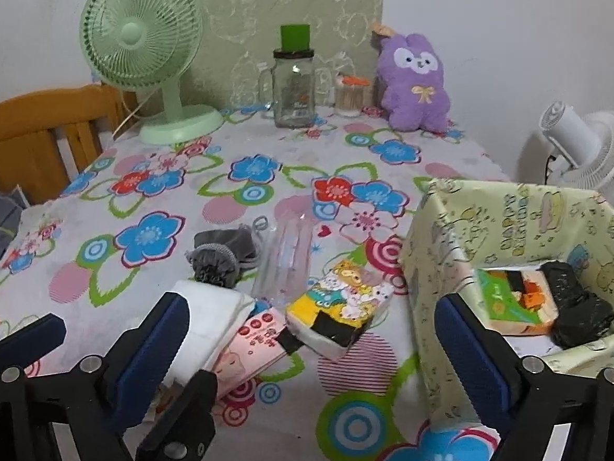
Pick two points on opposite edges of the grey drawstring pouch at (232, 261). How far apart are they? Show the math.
Actual size ≈ 4.6 cm
Edges: (224, 230), (237, 281)
Size in pixels = √((237 - 224)² + (281 - 230)²) = 53 px
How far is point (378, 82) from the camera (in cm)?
65.6
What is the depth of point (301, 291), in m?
0.260
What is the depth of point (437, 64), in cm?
55.2
